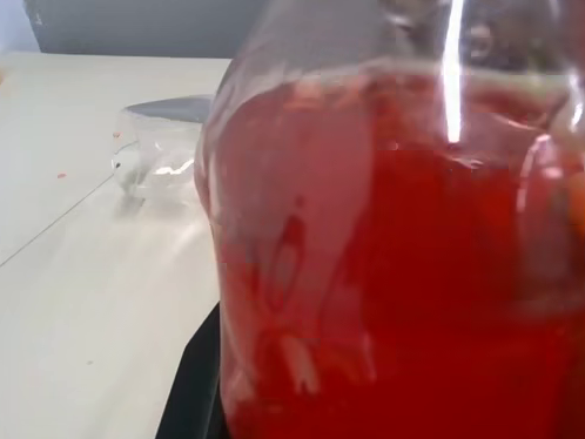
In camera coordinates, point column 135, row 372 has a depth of 201 mm.
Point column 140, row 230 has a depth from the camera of 288 mm.
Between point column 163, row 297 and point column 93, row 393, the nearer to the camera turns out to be point column 93, row 393.
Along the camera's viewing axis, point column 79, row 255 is 273 mm out.
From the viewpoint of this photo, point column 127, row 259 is 266 mm away.
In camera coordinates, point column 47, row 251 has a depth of 279 mm.
